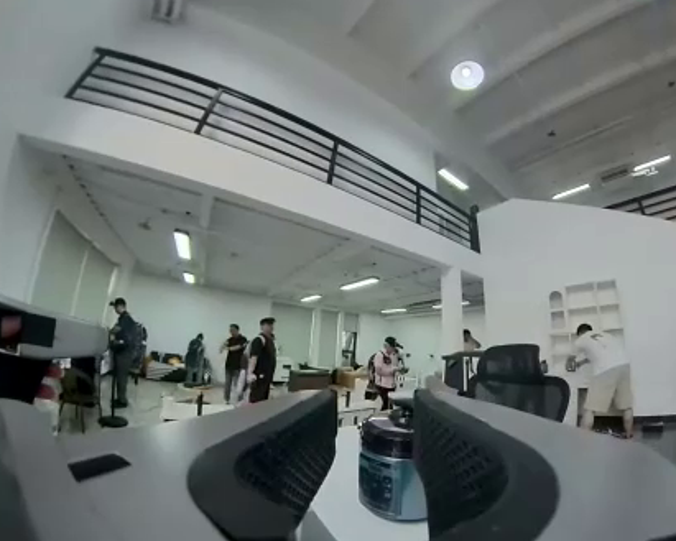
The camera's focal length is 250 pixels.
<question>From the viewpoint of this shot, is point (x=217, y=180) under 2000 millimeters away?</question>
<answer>no</answer>
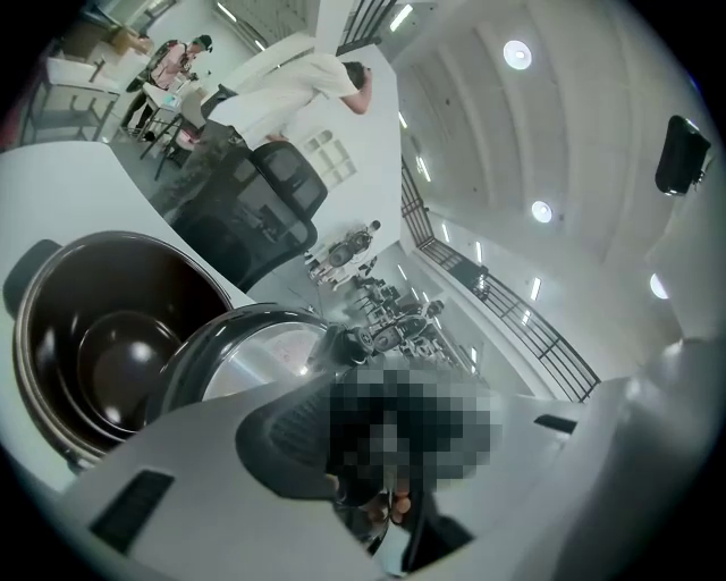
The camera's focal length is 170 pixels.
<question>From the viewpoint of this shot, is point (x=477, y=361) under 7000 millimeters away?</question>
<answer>yes</answer>
